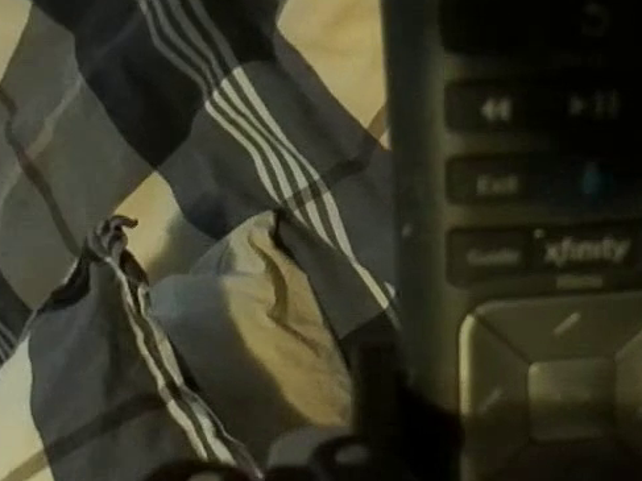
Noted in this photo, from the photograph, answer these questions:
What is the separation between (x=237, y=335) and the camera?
511mm

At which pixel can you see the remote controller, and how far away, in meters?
(571, 123), 0.124 meters

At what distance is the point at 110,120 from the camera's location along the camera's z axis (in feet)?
1.940

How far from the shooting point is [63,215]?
2.049 feet

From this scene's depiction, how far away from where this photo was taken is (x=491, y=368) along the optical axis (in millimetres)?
136

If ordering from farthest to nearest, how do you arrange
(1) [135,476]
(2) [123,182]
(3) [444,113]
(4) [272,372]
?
(2) [123,182] → (4) [272,372] → (1) [135,476] → (3) [444,113]

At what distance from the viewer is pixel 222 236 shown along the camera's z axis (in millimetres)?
557

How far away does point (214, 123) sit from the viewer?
21.62 inches

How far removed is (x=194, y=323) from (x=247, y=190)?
0.084 metres

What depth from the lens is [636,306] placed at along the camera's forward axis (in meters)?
0.133

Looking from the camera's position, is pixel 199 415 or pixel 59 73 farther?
pixel 59 73

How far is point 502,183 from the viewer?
0.127 metres

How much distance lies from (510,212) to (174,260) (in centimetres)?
45.8

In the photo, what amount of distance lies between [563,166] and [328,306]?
40.8 cm

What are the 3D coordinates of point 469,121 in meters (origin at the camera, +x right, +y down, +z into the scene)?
(0.019, -0.015, 0.125)

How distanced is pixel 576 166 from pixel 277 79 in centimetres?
40.4

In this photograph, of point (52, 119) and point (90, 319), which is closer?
point (90, 319)

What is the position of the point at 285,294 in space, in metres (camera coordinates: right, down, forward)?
(-0.019, 0.030, 0.528)
